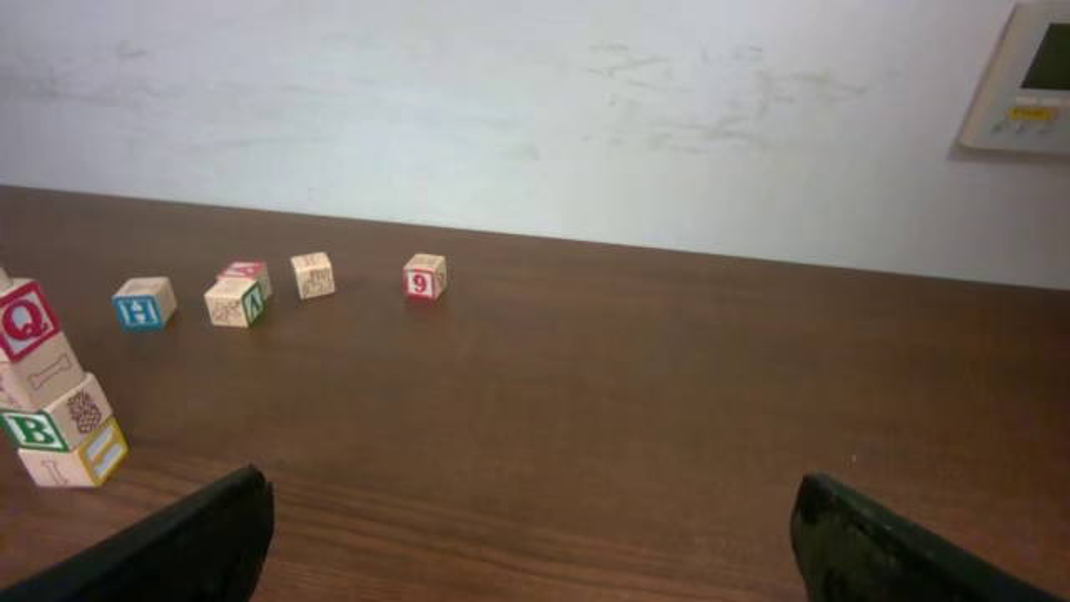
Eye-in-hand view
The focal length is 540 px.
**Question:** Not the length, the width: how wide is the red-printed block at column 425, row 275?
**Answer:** 39 millimeters

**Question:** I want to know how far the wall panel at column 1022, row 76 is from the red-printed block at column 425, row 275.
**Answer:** 562 millimeters

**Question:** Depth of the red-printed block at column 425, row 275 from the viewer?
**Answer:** 487 millimeters

